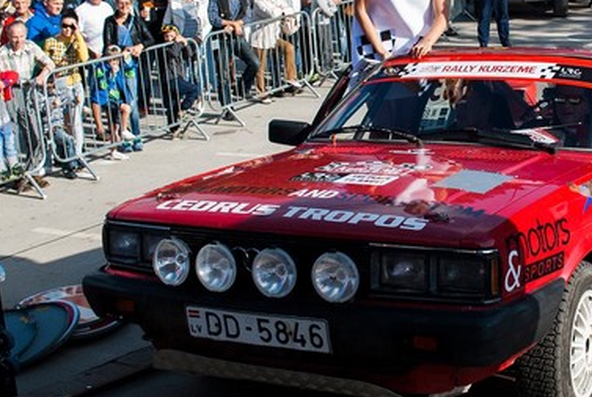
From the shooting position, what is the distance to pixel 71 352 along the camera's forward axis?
660 centimetres

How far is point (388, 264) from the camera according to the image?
13.0 feet

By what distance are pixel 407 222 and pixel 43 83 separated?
709cm

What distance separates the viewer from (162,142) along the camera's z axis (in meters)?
12.3

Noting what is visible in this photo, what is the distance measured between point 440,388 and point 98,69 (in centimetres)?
798

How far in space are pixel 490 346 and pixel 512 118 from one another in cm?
178

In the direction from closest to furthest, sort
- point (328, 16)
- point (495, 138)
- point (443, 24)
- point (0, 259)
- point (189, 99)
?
1. point (495, 138)
2. point (443, 24)
3. point (0, 259)
4. point (189, 99)
5. point (328, 16)

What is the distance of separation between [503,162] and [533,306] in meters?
1.02

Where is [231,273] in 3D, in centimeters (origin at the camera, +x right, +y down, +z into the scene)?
(-24, 28, 425)

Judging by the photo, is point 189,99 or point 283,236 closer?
point 283,236

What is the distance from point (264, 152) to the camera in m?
11.4

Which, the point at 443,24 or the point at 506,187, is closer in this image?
the point at 506,187

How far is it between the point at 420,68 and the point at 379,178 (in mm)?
1212

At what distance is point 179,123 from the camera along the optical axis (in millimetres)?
12389

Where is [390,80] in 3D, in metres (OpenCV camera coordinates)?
(0.49, -0.61, 5.70)

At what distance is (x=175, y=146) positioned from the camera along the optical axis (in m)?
12.0

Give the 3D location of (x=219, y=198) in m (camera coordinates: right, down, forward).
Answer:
(-0.31, 0.00, 4.56)

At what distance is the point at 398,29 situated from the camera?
22.9 feet

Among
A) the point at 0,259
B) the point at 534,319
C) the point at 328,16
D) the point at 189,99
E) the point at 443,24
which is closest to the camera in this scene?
the point at 534,319

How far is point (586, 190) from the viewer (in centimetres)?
453

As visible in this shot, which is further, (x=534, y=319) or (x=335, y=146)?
(x=335, y=146)

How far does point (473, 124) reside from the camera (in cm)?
528

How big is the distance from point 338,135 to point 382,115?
248 millimetres
